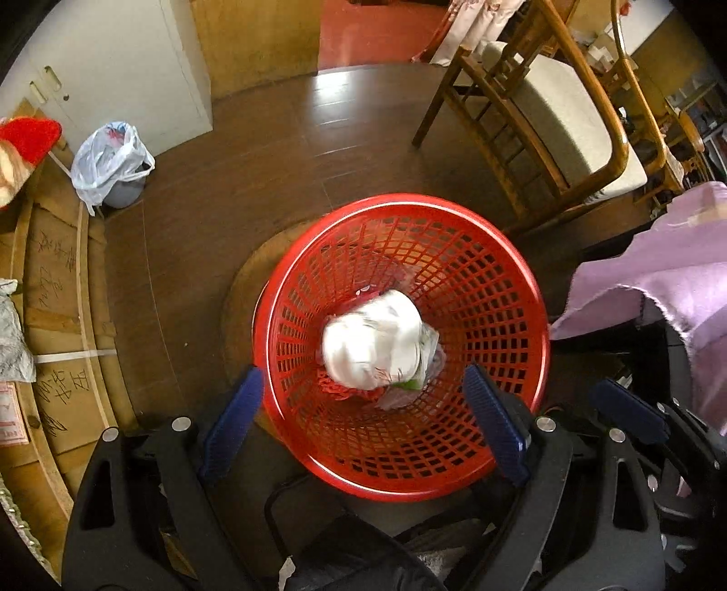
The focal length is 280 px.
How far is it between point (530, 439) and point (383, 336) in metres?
0.19

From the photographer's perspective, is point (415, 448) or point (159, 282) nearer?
point (415, 448)

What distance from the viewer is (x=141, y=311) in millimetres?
625

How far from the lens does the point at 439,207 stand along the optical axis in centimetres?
18.8

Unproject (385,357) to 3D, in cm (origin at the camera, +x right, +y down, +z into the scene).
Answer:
(1.9, 5.9, 24.2)

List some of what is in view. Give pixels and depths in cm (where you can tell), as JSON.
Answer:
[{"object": "white crumpled wrapper", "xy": [377, 339], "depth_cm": 24.5}, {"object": "white cabinet", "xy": [114, 73]}, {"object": "white plastic bag", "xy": [114, 164]}, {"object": "wooden chair", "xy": [545, 114], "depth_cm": 39.9}, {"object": "red mesh basket", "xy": [482, 291]}]

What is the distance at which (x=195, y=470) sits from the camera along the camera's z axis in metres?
0.05

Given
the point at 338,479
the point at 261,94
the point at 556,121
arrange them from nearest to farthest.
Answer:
the point at 338,479 → the point at 556,121 → the point at 261,94

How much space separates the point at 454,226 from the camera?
0.20 m

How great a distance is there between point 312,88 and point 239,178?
0.56 metres

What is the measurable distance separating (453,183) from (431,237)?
765 mm

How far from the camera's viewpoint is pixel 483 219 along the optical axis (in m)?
0.19

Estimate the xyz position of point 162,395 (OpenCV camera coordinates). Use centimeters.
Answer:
(-56.3, 29.2, 59.1)

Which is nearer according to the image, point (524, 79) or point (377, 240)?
point (377, 240)

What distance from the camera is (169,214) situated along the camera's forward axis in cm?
69.6

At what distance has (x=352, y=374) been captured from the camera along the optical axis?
0.23 metres

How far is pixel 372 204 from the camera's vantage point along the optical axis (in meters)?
0.18

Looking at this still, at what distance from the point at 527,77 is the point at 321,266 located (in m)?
0.61
